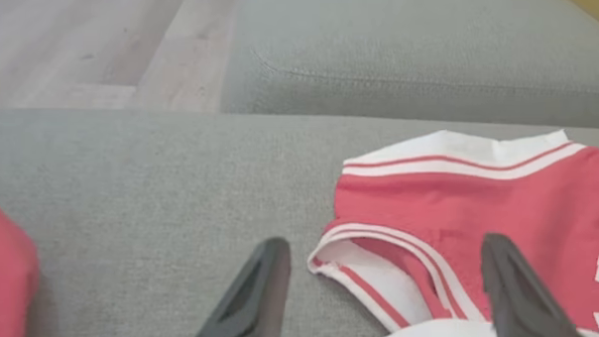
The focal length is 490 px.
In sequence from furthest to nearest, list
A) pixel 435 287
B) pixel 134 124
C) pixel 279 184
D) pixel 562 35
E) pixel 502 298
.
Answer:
pixel 562 35, pixel 134 124, pixel 279 184, pixel 435 287, pixel 502 298

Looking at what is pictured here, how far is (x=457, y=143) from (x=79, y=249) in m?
0.21

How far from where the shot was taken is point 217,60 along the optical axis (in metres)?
1.38

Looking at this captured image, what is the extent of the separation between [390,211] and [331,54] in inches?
12.85

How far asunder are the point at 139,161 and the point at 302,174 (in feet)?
0.32

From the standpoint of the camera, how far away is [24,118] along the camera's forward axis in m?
0.37

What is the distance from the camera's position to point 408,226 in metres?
0.23

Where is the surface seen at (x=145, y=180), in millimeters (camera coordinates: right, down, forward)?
(-84, 7, 293)

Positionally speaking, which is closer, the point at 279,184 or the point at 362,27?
the point at 279,184

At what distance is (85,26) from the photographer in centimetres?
150.6

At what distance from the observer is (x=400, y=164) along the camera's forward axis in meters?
0.27

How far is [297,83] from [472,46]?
0.690ft

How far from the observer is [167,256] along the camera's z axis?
239 millimetres

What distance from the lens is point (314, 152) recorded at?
32.5cm

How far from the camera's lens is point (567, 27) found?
0.63 metres

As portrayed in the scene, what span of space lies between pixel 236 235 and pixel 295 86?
304mm

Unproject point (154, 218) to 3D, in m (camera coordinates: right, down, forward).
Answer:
(-0.072, 0.026, 0.263)

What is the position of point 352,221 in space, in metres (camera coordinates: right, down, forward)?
(0.026, 0.026, 0.240)

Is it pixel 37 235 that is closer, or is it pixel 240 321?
pixel 240 321

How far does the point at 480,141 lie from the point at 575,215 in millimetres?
78

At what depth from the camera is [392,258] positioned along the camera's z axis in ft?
0.69

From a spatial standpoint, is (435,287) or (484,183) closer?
(435,287)

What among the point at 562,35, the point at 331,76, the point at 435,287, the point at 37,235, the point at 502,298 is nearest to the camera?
the point at 502,298
